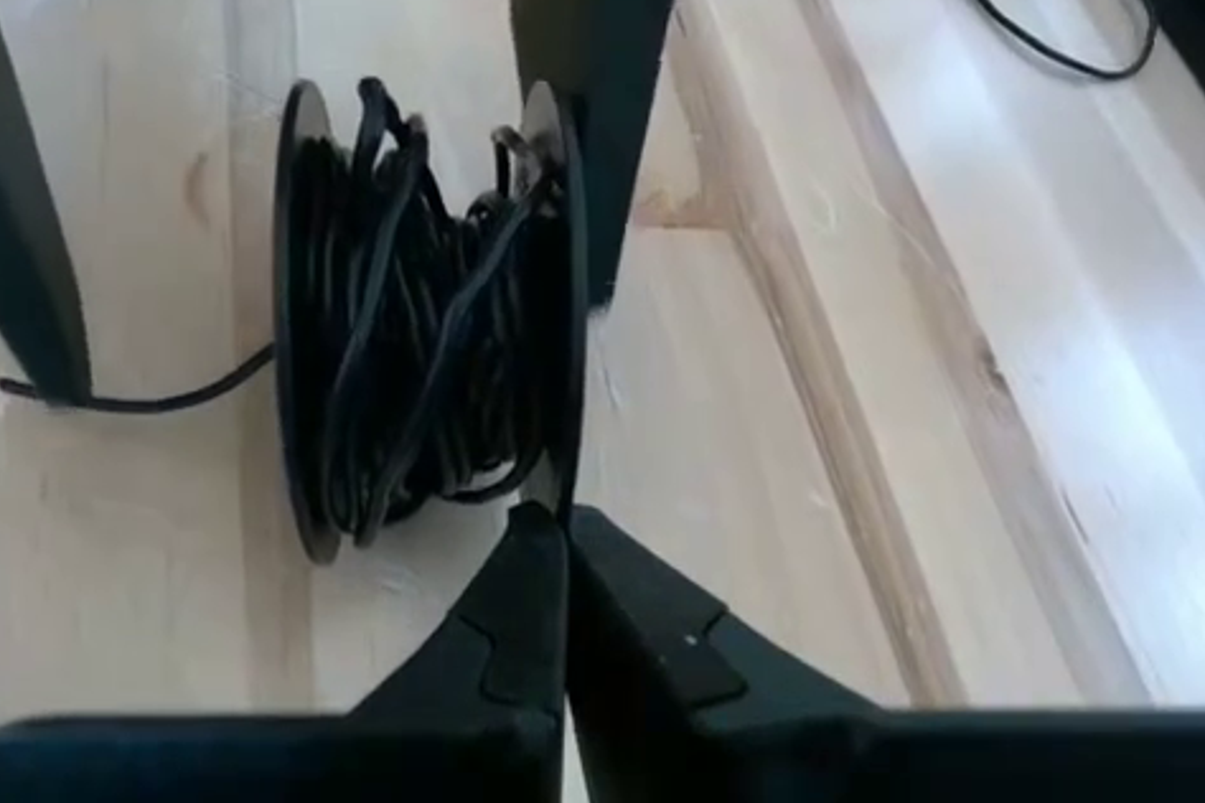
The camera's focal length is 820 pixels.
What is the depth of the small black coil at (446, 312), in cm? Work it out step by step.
Actual size ≈ 3.3 cm
Endpoints: (291, 312), (545, 312)
Apparent size = 545 - 291 = 254 px
Depth = focal length * actual size / apparent size = 820 * 3.3 / 254 = 10.7 cm
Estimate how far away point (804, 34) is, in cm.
23.5
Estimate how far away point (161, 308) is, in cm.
15.1
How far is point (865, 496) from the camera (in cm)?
17.2
